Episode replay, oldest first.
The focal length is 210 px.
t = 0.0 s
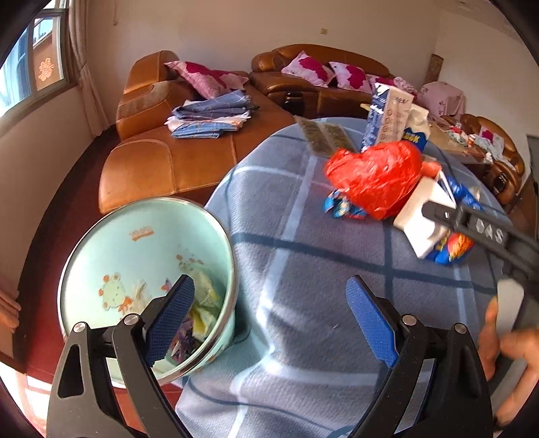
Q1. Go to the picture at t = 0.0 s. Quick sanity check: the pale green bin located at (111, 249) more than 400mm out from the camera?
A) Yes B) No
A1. B

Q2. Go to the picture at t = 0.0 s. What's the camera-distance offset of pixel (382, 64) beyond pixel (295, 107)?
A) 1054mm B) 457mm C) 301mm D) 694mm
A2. B

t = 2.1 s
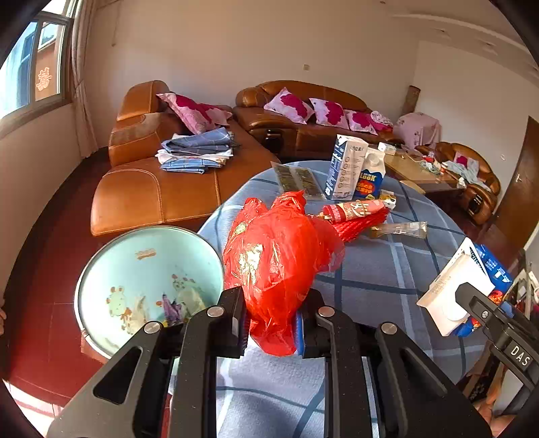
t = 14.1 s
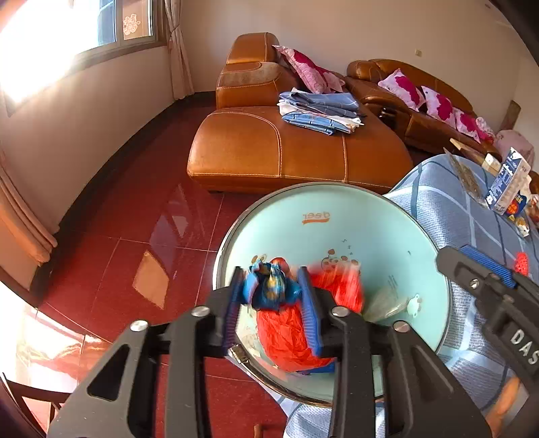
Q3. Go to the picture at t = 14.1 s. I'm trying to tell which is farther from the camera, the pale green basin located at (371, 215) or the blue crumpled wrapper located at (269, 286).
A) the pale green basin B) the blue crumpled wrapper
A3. A

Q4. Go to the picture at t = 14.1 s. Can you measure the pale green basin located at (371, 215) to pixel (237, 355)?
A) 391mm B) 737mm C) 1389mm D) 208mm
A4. D

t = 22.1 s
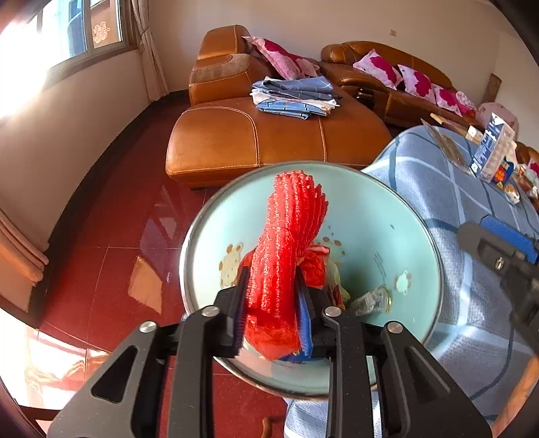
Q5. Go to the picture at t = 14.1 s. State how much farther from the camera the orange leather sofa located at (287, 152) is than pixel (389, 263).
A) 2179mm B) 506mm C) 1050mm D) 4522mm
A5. B

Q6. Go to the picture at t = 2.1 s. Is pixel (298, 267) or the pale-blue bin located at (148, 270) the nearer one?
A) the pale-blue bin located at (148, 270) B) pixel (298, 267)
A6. B

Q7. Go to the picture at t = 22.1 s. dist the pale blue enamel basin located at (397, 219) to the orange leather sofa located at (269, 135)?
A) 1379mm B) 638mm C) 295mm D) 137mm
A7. B

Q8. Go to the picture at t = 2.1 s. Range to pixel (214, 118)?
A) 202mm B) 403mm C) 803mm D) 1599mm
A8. D

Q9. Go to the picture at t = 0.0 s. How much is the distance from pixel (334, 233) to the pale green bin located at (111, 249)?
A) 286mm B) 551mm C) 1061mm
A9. A

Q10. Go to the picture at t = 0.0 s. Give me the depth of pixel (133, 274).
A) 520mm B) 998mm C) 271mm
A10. C

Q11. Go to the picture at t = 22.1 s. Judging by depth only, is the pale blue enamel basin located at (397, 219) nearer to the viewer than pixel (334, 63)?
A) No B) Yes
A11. B

